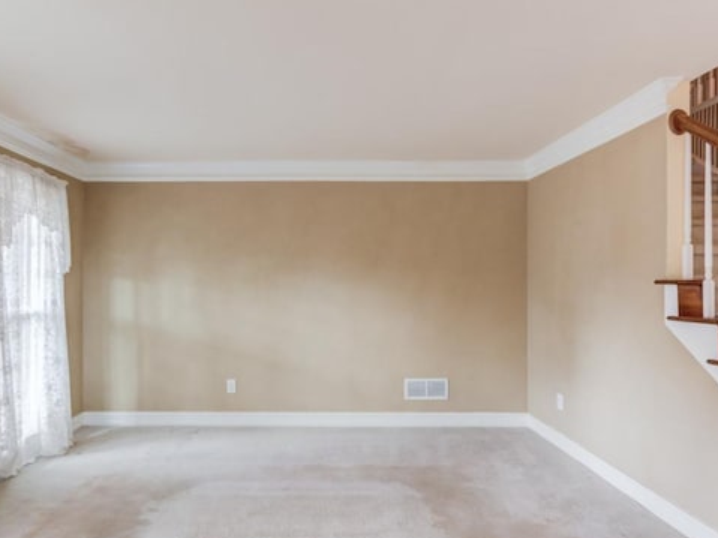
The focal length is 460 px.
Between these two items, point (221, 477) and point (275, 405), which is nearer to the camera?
point (221, 477)

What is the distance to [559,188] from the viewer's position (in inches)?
156

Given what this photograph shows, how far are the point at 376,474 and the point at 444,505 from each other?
1.89 feet

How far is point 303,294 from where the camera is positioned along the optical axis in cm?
435

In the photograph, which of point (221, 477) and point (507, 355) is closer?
point (221, 477)

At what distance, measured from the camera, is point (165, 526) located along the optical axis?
243cm

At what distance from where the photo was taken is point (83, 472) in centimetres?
308

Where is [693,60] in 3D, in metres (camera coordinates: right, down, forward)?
(1.69, -1.06, 2.53)

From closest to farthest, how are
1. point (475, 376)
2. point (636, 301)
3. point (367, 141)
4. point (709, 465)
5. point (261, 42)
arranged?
point (261, 42)
point (709, 465)
point (636, 301)
point (367, 141)
point (475, 376)

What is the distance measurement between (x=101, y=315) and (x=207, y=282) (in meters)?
1.08

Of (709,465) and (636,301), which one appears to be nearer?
(709,465)

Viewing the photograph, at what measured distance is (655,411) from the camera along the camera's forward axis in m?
2.87

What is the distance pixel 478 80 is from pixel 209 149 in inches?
88.4

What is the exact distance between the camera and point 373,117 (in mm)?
3168

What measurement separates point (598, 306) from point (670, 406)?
85 centimetres

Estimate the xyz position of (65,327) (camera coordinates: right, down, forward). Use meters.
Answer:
(-2.49, 0.49, 3.65)

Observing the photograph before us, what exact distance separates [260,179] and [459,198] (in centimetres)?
191

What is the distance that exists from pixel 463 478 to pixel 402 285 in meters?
1.79

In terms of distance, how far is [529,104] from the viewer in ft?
10.0

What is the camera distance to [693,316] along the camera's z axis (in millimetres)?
2621

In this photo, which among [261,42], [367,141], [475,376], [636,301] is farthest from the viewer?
[475,376]

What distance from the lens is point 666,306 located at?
2.78m

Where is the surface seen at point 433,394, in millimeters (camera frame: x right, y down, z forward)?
(692, 1190, 4375)
